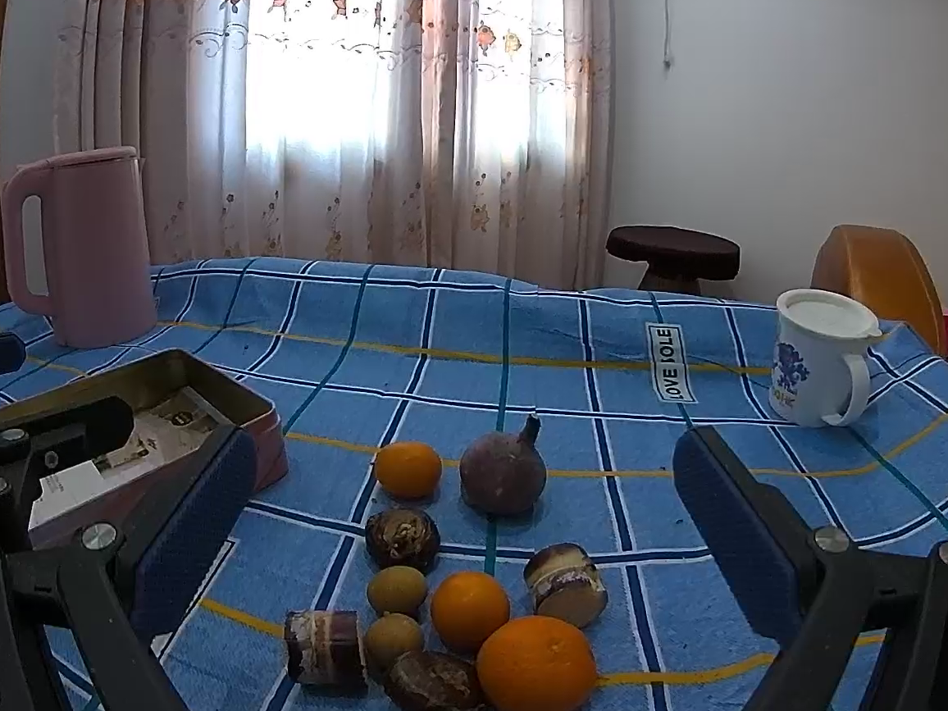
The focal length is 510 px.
Looking at the white mug at 820,358 and the blue checked tablecloth at 657,512, the camera sits closer to the blue checked tablecloth.
The real width of the purple passion fruit at 502,472 is roughly 4.9 centimetres.
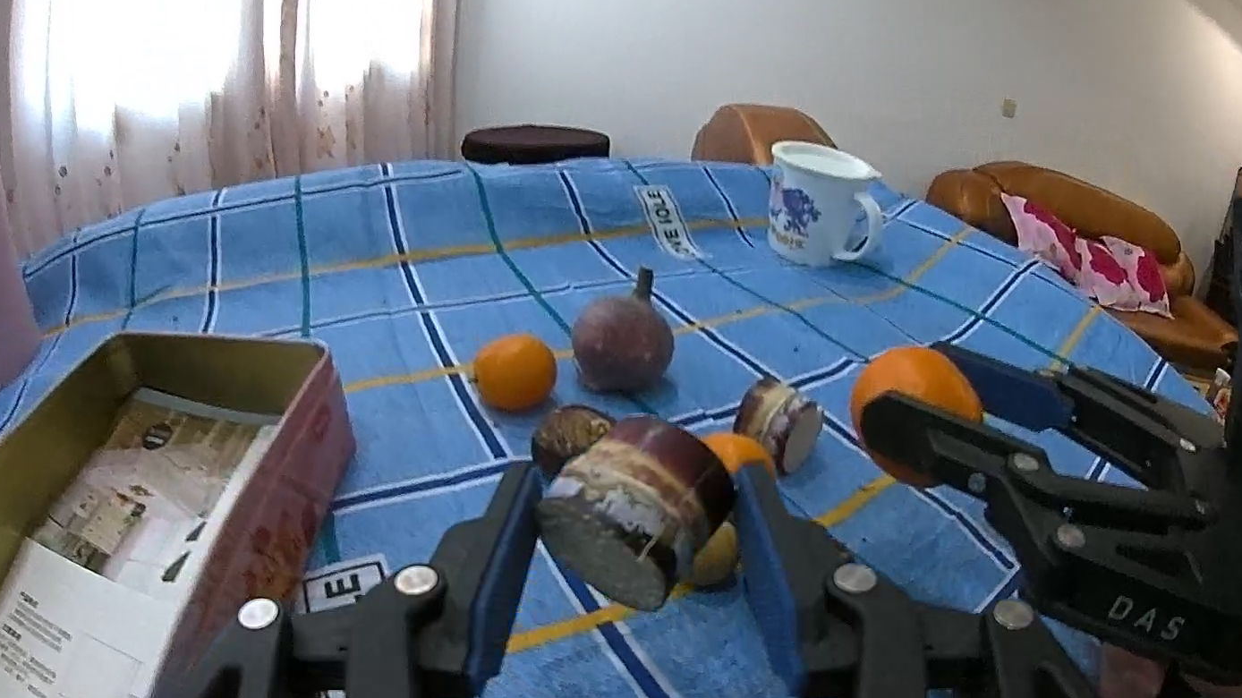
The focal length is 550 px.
The real width of the cut sugarcane segment at 634,514 is roughly 3.2 centimetres.
